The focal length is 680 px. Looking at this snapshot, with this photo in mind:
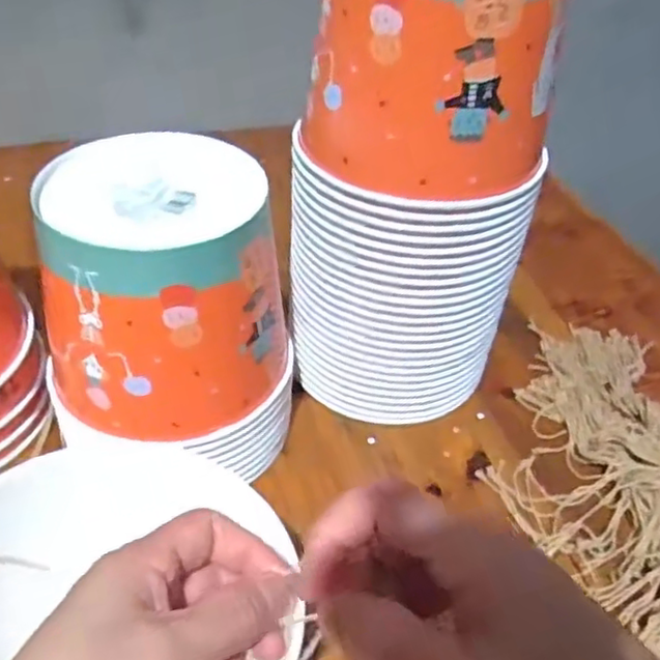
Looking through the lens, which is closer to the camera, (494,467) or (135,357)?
(135,357)

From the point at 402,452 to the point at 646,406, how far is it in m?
0.188

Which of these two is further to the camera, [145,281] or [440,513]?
[440,513]

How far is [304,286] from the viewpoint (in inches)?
20.27

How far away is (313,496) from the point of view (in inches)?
18.79

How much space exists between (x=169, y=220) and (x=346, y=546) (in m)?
0.226

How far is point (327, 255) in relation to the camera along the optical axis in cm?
50.2

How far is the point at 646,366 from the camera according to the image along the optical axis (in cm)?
58.6

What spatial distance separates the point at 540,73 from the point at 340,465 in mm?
282

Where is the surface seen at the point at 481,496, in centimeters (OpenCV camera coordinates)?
(10.7, 11.8, 47.8)

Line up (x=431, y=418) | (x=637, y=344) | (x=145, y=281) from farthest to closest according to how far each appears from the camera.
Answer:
(x=637, y=344) > (x=431, y=418) > (x=145, y=281)

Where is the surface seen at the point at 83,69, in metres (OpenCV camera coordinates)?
(-0.278, -0.292, 0.777)

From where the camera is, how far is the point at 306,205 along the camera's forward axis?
19.12 inches

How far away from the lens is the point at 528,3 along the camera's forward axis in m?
0.365

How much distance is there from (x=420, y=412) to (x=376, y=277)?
110mm

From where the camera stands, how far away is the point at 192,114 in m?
0.807

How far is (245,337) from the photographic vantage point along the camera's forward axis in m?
0.405

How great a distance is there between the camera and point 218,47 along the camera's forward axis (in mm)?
769

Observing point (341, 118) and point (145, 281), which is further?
point (341, 118)

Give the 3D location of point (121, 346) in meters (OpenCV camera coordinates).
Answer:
(-0.116, 0.009, 0.375)

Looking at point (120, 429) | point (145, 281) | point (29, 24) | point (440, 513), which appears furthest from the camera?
point (29, 24)

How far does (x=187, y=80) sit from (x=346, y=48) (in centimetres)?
44.7

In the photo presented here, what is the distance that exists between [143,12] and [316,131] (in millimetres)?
439
